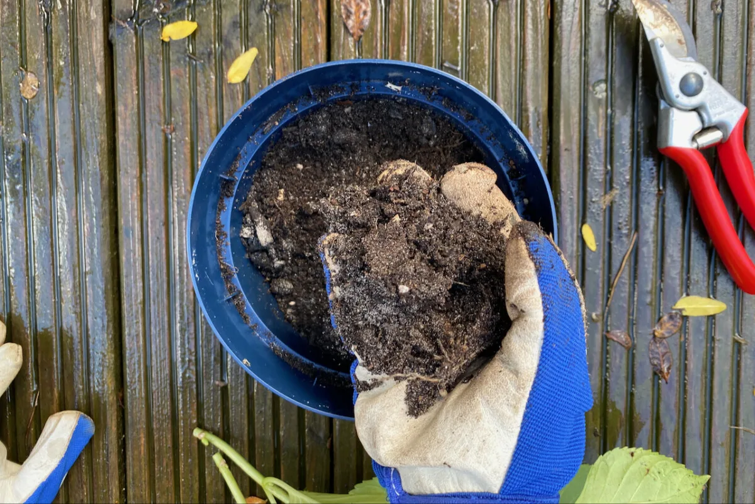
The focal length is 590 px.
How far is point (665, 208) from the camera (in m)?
0.370
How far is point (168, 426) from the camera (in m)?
0.393
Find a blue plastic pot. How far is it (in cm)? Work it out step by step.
Pixel: (233, 186)
Edge pixels: (211, 322), (459, 80)
Apparent size = sqrt((459 - 211)^2 + (322 - 80)^2) = 347 px
Physical size ≈ 18.9 cm
Depth = focal length * physical size / apparent size = 590 * 18.9 / 347 = 32.1 cm
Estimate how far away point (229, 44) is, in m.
0.373
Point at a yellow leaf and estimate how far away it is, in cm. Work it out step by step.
Pixel: (699, 306)
Edge pixels: (673, 306), (725, 307)
Apparent size = sqrt((725 - 673)^2 + (307 - 306)^2) = 52 px
Physical size ≈ 3.3 cm
Depth = focal length * physical size / apparent size = 590 * 3.3 / 52 = 37.4 cm
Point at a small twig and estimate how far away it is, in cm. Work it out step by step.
Pixel: (619, 274)
Edge pixels: (603, 319), (635, 231)
Apparent size = sqrt((635 - 603)^2 + (319 - 231)^2) = 94 px
Physical size ≈ 5.9 cm
Depth = focal length * physical size / apparent size = 590 * 5.9 / 94 = 37.0 cm
